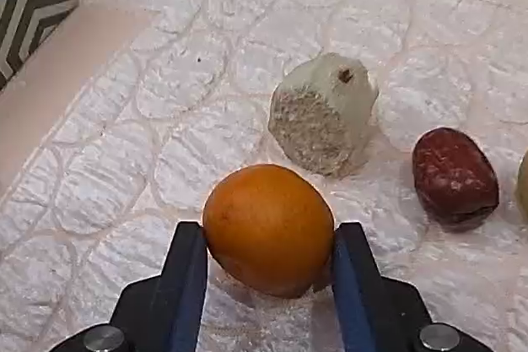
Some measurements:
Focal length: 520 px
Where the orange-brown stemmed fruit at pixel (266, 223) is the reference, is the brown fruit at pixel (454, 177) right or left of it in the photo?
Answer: right
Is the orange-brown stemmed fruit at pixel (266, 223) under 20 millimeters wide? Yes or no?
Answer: no
